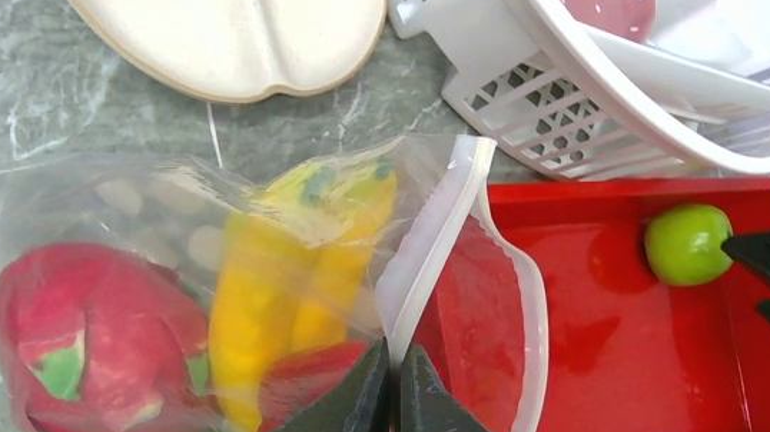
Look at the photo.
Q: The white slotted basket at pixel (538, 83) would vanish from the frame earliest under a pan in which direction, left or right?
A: left
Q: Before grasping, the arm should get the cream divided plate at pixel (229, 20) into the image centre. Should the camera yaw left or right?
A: left
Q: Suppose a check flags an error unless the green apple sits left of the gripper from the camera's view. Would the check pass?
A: no
